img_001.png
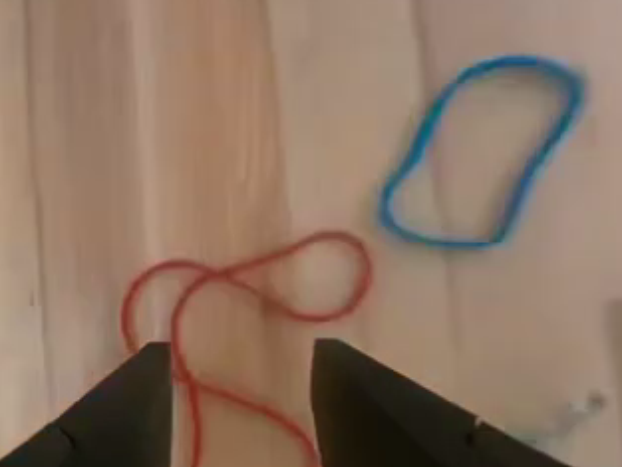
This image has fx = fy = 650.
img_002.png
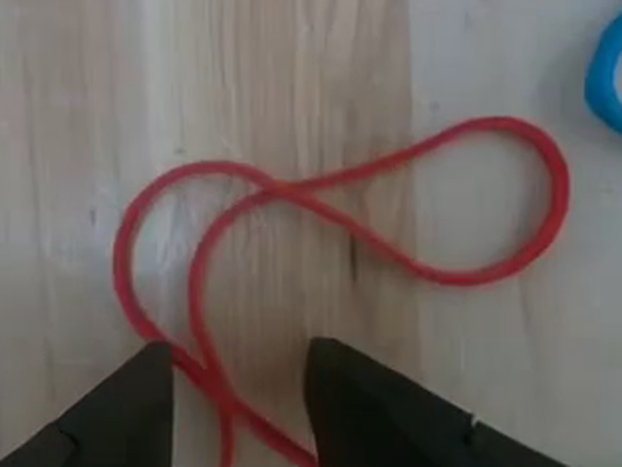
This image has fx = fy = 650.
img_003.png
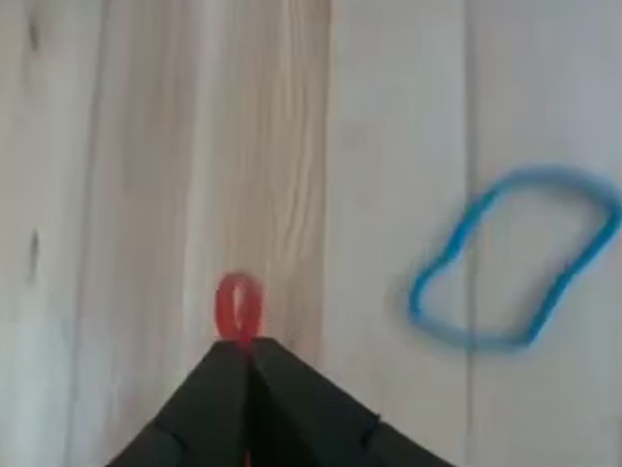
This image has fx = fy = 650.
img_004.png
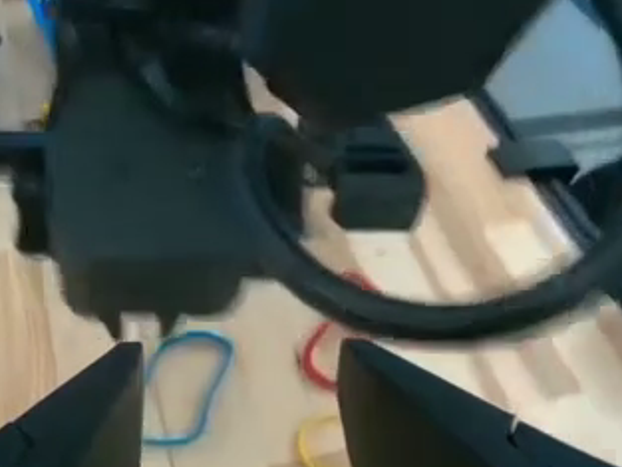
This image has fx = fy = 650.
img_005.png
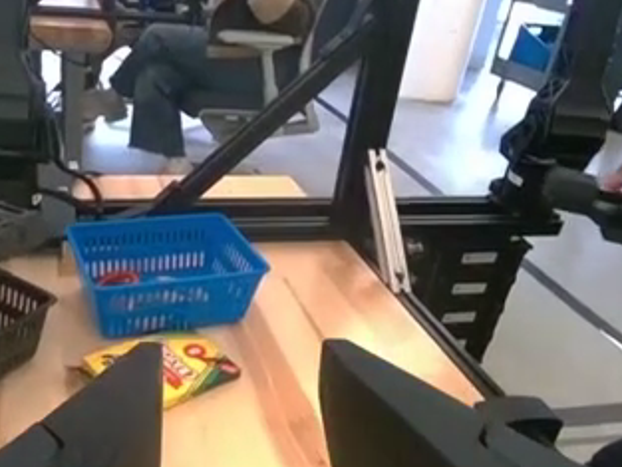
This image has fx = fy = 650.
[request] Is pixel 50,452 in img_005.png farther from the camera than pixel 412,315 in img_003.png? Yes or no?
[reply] No
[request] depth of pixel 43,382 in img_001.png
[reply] Approximately 0.181 m
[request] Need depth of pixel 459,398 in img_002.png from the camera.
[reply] Approximately 0.110 m
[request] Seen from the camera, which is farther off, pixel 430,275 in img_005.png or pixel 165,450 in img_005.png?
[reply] Pixel 430,275 in img_005.png
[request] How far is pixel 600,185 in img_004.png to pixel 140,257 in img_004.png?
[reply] Approximately 0.408 m
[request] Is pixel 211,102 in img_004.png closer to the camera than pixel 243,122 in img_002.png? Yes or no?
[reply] No
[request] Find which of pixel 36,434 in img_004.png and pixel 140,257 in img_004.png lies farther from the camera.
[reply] Pixel 140,257 in img_004.png
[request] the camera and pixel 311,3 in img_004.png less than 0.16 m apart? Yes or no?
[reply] Yes
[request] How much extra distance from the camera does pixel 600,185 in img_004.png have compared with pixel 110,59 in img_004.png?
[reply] Approximately 0.315 m
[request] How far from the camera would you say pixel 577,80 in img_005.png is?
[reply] Approximately 0.755 m
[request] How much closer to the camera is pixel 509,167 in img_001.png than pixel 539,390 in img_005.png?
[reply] 1.800 m
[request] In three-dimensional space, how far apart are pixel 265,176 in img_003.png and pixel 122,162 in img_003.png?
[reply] Approximately 0.047 m
